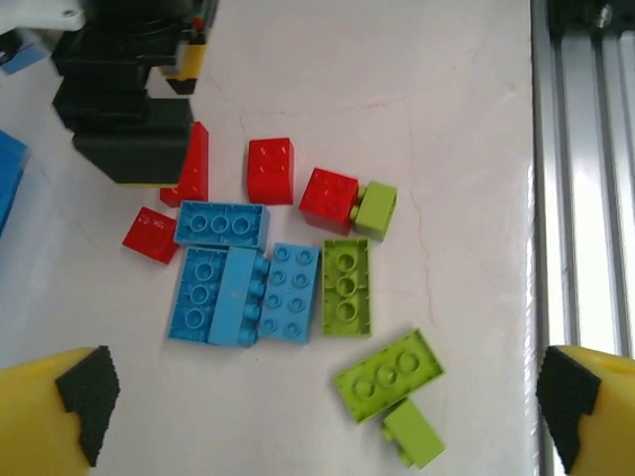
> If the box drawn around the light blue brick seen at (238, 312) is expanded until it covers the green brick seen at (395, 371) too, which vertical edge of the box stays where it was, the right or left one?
Left.
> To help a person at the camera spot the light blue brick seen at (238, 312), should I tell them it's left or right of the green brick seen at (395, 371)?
Left.
